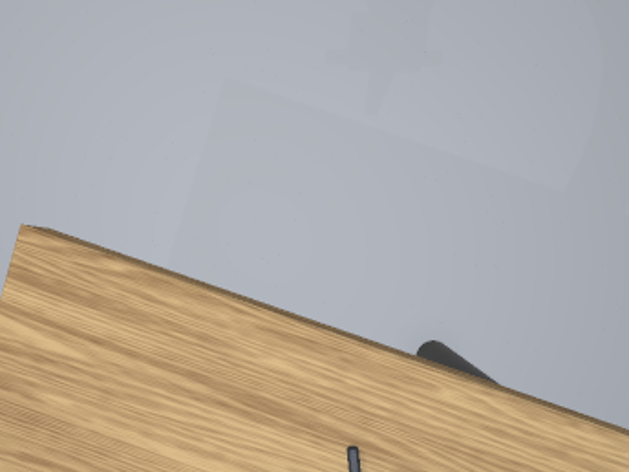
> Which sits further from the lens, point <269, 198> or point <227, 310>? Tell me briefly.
The farther one is point <269, 198>.
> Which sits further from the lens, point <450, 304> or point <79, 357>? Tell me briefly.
The farther one is point <450, 304>.
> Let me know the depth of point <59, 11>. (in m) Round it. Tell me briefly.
About 1.22 meters from the camera.
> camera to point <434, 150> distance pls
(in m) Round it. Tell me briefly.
1.13 meters from the camera.
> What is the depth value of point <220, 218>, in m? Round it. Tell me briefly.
1.15 meters, roughly.
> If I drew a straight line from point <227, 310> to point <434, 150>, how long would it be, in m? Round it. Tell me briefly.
I get 0.97 meters.
